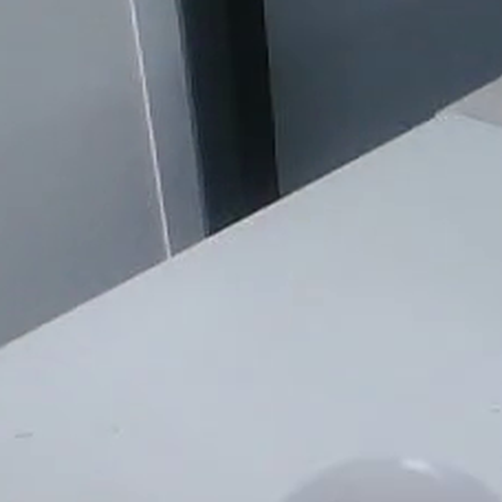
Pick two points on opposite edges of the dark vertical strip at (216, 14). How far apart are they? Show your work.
Physical size: about 7.4 cm
Endpoints: (184, 17), (263, 10)
Apparent size = sqrt((263 - 184)^2 + (17 - 10)^2) = 79 px
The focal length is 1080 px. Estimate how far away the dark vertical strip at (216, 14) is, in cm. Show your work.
Depth = focal length * physical size / apparent size = 1080 * 7.4 / 79 = 101.2 cm
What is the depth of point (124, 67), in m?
0.99
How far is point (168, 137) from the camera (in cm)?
104.7
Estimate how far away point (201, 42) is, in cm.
100.6
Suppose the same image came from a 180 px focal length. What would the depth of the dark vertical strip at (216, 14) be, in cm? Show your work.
Depth = focal length * physical size / apparent size = 180 * 7.4 / 79 = 16.9 cm
